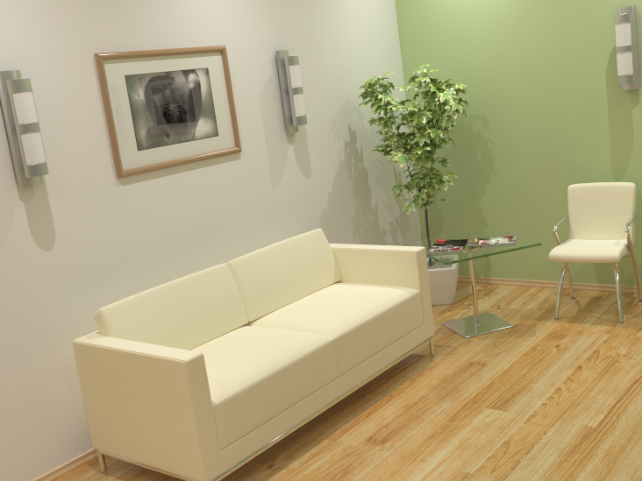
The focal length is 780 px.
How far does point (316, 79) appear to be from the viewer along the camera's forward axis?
18.9ft

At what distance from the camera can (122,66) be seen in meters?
4.44

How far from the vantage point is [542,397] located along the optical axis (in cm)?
433

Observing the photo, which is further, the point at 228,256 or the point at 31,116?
the point at 228,256

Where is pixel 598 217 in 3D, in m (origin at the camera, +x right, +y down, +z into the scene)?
(2.06, -0.17, 5.69)

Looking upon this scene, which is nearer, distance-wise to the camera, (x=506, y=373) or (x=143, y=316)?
(x=143, y=316)

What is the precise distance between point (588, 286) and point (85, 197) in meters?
3.89

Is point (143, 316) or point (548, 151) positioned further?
point (548, 151)

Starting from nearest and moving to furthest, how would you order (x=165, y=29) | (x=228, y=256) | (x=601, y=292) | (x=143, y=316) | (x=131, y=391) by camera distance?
(x=131, y=391) < (x=143, y=316) < (x=165, y=29) < (x=228, y=256) < (x=601, y=292)

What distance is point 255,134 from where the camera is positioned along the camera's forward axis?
17.4 ft

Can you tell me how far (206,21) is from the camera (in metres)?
4.92

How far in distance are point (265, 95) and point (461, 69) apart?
1.86 metres

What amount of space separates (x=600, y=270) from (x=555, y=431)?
2.42m

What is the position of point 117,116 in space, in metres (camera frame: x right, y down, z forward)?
(-1.15, -0.70, 4.42)

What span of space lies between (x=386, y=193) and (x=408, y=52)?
1230mm

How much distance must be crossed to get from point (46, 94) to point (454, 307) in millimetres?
3466

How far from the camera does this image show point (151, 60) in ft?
15.1

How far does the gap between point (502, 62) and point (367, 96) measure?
1147mm

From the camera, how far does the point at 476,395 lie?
4469 millimetres

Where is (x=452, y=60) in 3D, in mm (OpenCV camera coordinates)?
(1082, -1484, 6357)

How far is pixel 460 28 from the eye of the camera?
6.24 m

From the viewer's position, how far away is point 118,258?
14.6 feet

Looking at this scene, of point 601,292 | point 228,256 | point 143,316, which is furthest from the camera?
point 601,292
